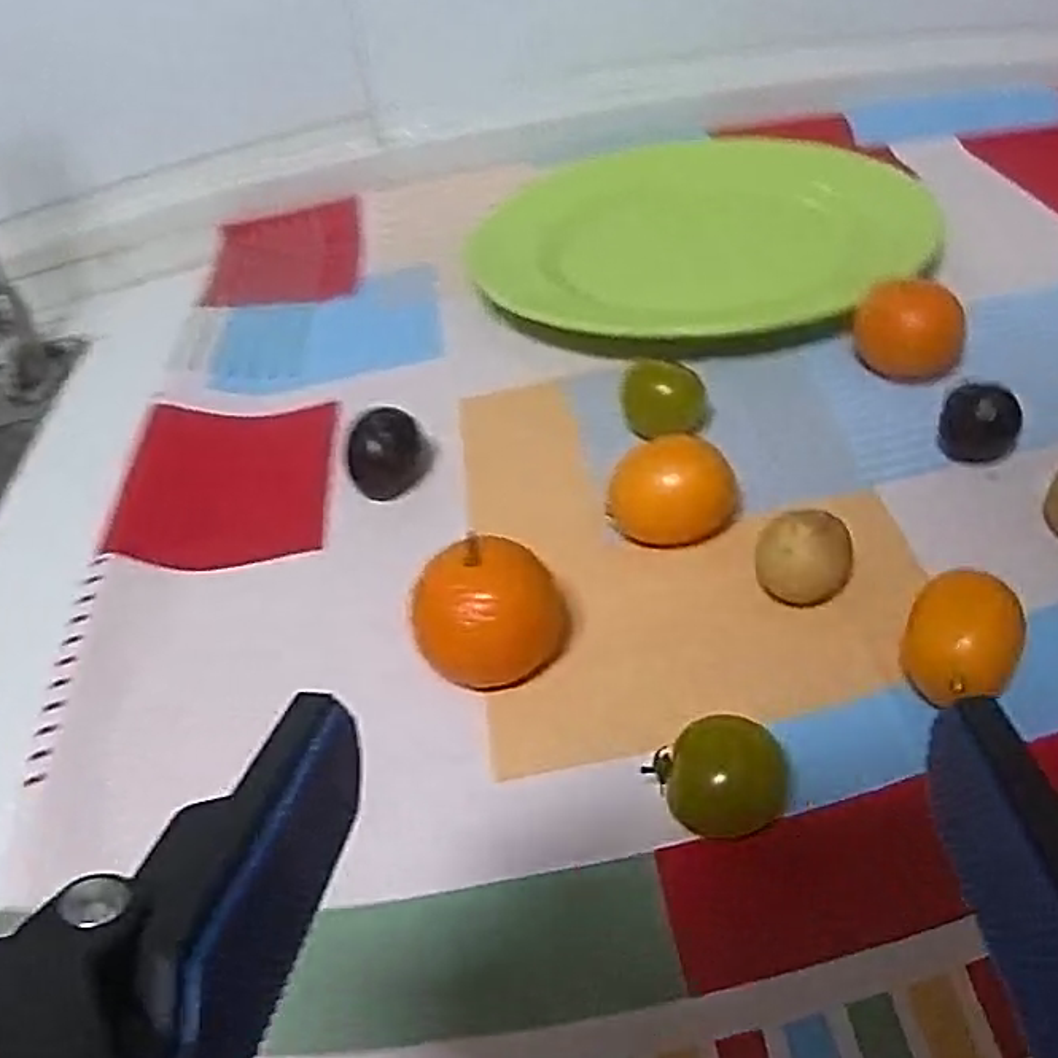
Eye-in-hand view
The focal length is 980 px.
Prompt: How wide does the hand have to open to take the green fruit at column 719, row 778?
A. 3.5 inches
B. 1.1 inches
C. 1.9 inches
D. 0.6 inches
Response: B.

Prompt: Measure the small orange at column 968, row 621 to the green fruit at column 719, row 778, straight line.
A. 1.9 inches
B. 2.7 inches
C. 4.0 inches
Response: B.

